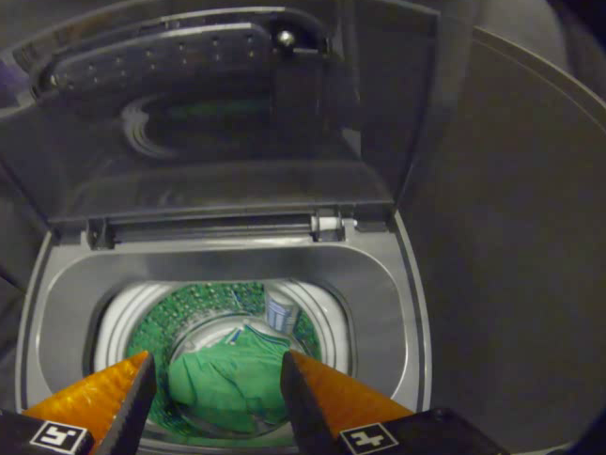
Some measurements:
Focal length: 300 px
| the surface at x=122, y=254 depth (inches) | 9.2 |
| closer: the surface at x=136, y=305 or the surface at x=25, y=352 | surface at x=25, y=352 |
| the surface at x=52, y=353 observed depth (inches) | 7.0 |
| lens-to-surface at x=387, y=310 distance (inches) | 9.9 |
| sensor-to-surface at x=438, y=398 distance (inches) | 8.2 |
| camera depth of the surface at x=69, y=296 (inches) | 8.6 |
